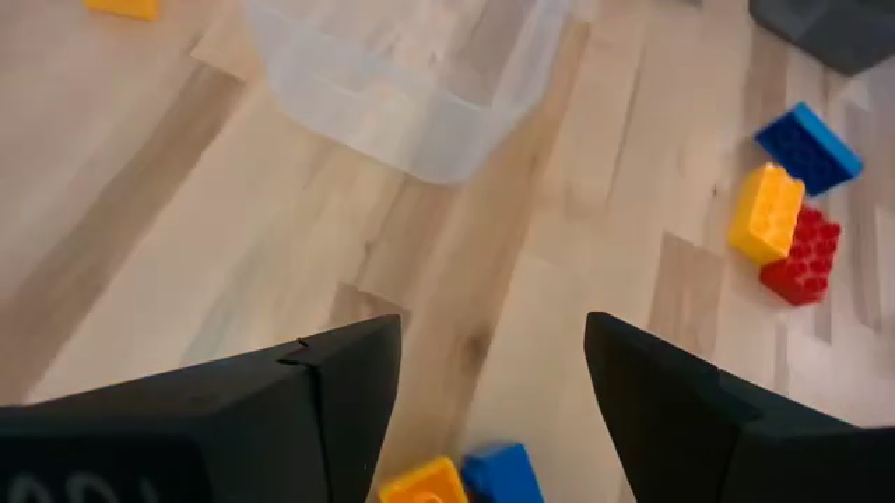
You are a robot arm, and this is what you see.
Fingertips: closer than 10 centimetres to the blue block at x=800, y=141? Answer yes or no.
Answer: no
My fingers vs the red block at x=793, y=277: how far apart, left to right? Round it. Don't use digits.
Answer: right by twenty-one centimetres
From the tips of the fingers, how far forward along the approach axis is the red block at x=793, y=277? Round it. Don't use digits.
Answer: seventeen centimetres
